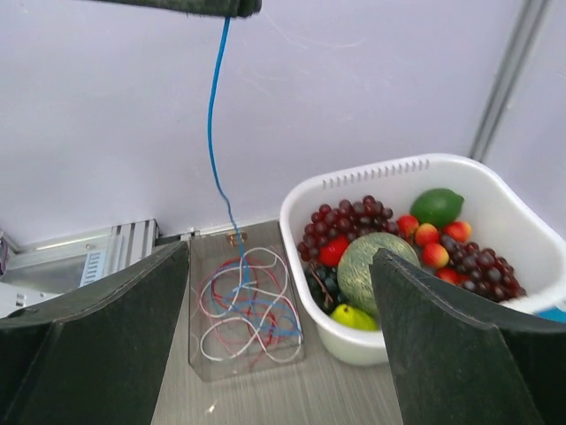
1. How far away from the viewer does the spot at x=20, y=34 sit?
18.2 in.
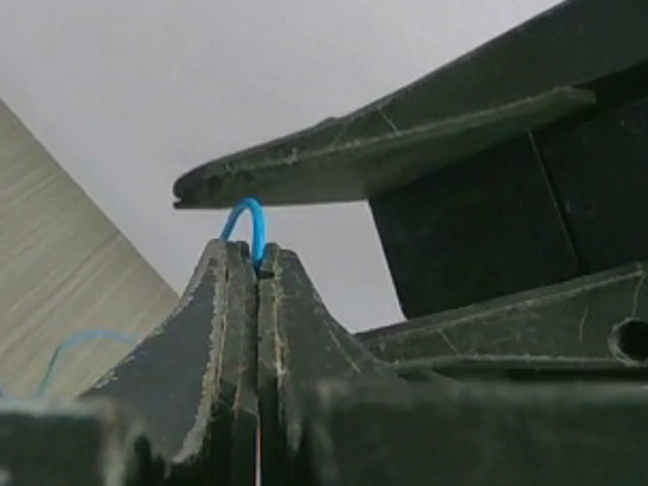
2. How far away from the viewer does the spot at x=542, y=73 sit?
7.2 in.
